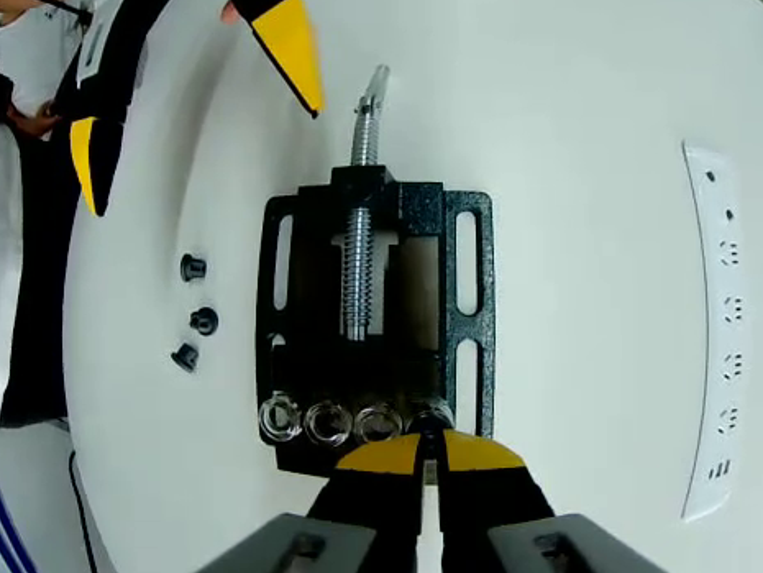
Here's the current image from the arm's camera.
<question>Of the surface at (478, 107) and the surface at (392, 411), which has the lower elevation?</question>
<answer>surface at (478, 107)</answer>
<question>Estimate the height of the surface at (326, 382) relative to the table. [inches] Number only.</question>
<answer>1.7</answer>
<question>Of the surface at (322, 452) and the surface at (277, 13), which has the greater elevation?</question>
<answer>surface at (277, 13)</answer>
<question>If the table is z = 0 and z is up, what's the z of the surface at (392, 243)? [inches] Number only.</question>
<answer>0.9</answer>
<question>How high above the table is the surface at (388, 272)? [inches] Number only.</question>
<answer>1.0</answer>
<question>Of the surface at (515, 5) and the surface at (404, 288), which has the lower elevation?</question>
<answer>surface at (515, 5)</answer>
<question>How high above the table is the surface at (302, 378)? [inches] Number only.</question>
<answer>1.7</answer>
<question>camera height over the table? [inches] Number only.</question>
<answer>7.6</answer>
